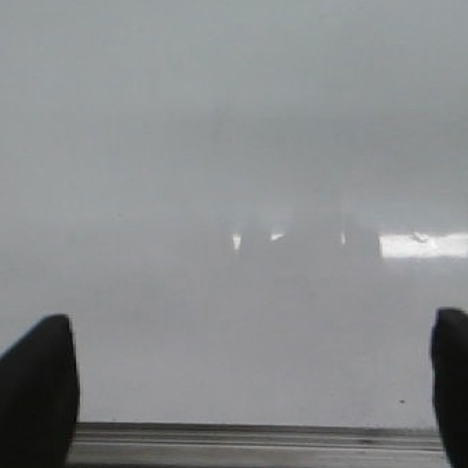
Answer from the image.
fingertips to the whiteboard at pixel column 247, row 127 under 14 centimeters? No.
